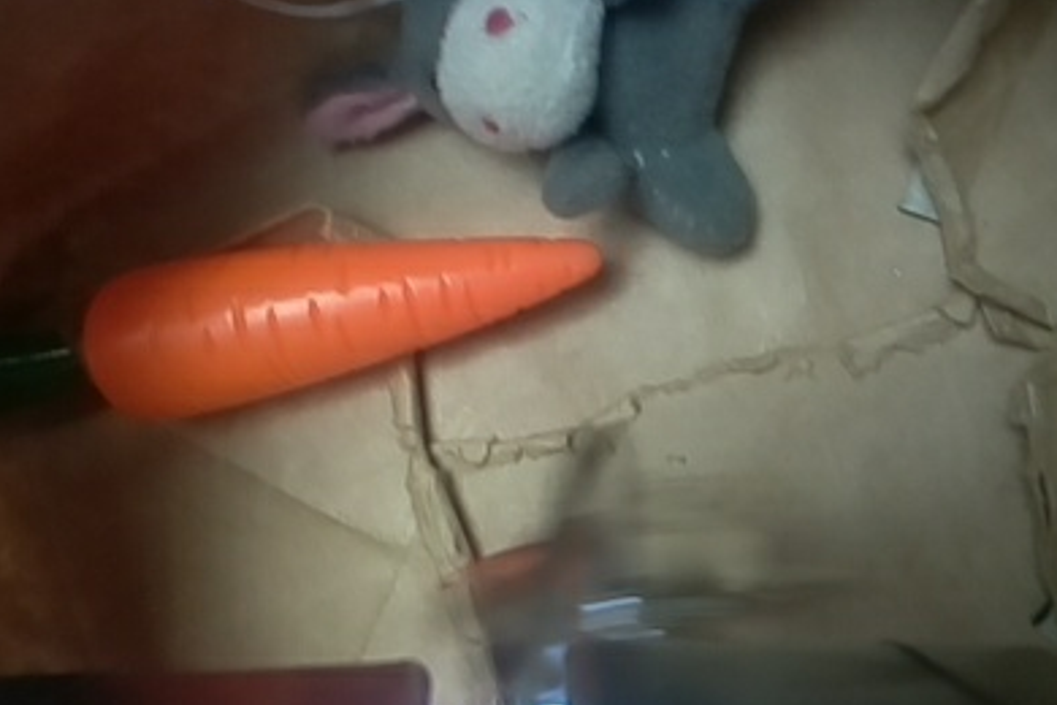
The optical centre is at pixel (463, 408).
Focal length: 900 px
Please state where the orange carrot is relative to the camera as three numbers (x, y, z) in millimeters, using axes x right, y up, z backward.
(-46, 13, -160)
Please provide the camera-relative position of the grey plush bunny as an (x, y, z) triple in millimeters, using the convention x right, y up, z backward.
(16, 54, -131)
